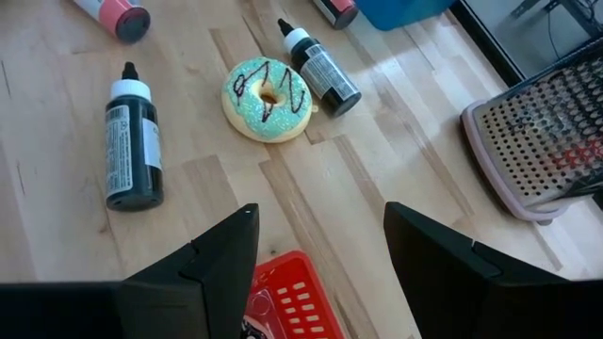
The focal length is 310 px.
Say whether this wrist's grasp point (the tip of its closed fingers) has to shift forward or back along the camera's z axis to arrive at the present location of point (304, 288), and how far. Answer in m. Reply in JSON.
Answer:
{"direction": "forward", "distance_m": 0.077}

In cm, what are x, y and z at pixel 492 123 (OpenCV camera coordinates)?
(21.5, -4.9, 34.0)

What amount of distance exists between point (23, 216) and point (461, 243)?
251 millimetres

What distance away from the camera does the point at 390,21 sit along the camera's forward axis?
0.39 meters

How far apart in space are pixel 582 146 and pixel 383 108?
0.18m

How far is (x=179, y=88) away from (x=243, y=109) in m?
0.07

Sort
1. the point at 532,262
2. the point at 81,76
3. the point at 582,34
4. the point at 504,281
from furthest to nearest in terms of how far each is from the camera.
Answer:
the point at 582,34
the point at 532,262
the point at 81,76
the point at 504,281

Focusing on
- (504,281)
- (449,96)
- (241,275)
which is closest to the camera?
(504,281)

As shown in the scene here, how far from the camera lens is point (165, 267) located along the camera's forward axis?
2.44 inches

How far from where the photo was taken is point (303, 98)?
0.28 metres

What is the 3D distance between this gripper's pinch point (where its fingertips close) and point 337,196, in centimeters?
17.4

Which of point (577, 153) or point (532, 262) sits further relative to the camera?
point (532, 262)

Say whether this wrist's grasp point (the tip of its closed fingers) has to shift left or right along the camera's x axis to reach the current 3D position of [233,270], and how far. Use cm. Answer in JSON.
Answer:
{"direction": "left", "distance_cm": 2.7}

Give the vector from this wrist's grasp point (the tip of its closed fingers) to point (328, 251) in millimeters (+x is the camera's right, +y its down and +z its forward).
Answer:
(13, 52, 147)

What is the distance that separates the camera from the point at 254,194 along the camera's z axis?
0.26m

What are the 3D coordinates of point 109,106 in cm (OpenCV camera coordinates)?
(-13.4, -4.3, 21.4)

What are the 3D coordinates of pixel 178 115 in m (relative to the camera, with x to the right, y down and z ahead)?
(-0.104, -0.044, 0.261)

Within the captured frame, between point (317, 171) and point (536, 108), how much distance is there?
0.23m

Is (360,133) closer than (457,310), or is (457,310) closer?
(457,310)

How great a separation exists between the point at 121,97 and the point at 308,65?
0.17 metres

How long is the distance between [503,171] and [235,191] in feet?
0.94

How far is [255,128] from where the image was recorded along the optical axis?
25.5 centimetres

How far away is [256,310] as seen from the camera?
210 mm

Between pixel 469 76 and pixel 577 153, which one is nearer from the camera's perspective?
pixel 577 153

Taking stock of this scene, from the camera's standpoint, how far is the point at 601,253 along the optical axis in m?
0.37

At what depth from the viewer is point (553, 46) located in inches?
104.54

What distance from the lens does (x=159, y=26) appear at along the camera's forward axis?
0.29m
